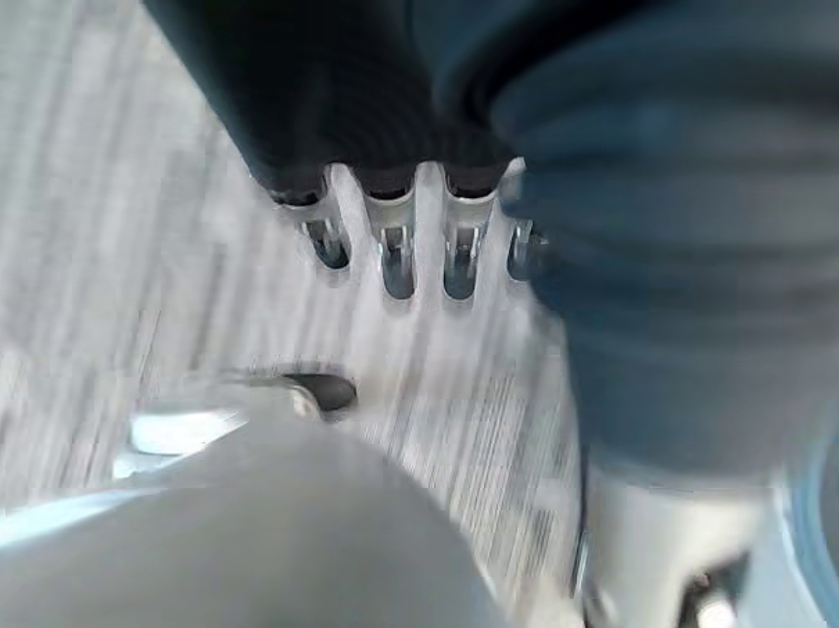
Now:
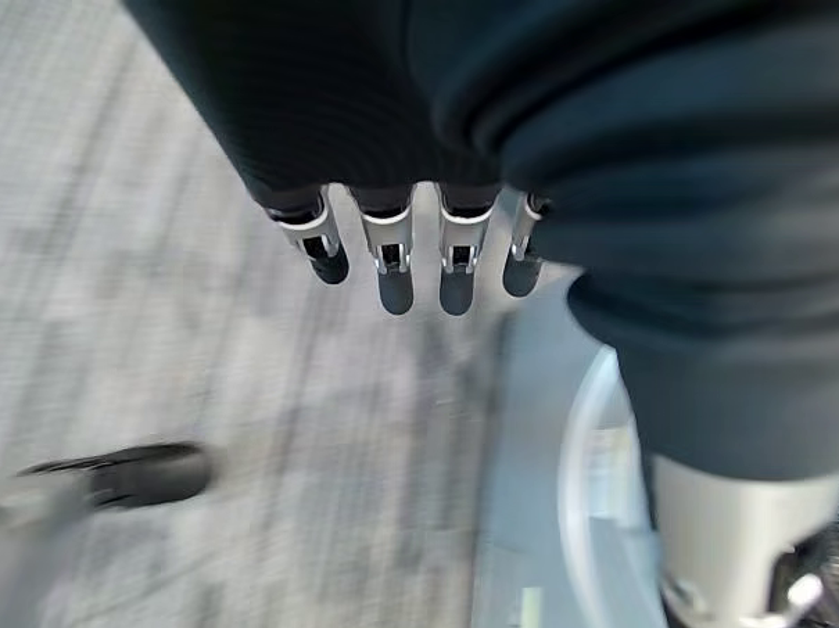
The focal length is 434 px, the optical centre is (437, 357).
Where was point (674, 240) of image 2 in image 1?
on the gripper
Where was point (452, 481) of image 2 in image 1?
[570, 434]
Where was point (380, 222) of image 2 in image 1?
on the gripper
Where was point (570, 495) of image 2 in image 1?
hidden
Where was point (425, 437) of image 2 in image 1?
[547, 387]
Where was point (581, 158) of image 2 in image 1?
on the gripper
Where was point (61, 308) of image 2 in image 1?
[236, 237]
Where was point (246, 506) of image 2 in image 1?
[382, 431]
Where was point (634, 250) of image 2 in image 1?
on the gripper
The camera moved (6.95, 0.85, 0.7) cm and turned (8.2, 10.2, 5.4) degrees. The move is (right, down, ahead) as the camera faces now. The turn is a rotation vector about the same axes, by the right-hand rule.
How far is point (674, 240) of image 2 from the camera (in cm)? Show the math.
In image 1: it moves with the camera, so can't triangulate
Estimated depth ≈ 5.9 cm
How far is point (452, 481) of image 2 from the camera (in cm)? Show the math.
In image 1: (570, 434)
Lens distortion: small
Corrected for the turn = (570, 434) rotated by (-8.2, -10.2, -5.4) degrees = (501, 486)
Disparity in x = 501 - 452 = 49 px
Pixels from centre = 501 - 437 = 64 px
Depth = (focal length · move right - pixels from centre · move ahead) / disparity = (434 · 6.95 - 64 · 0.7) / 49 = (3016.3 - 44.8) / 49 = 2971.5 / 49 = 60.6 cm
